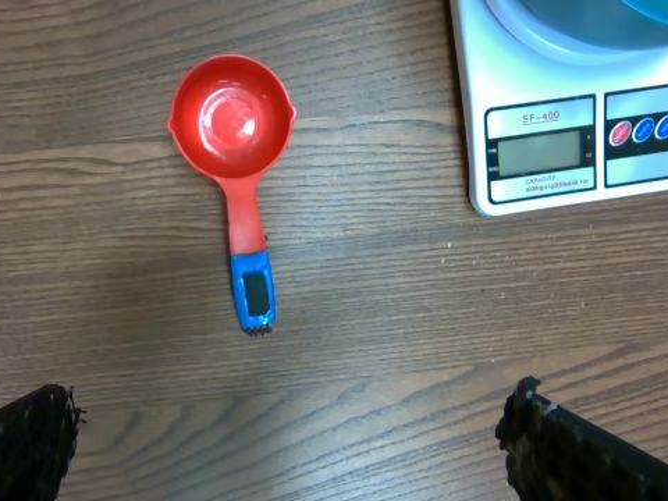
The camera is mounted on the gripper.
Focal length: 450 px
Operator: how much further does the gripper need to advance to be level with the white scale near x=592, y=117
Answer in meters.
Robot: 0.200 meters
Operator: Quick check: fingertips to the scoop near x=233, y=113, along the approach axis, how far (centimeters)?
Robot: 19.7 centimeters
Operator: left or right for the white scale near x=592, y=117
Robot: Right
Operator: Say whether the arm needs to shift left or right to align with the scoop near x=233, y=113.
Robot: Left
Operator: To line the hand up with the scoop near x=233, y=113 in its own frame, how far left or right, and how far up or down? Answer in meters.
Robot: Left by 0.035 meters / up by 0.029 meters
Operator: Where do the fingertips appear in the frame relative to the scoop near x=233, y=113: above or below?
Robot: Below
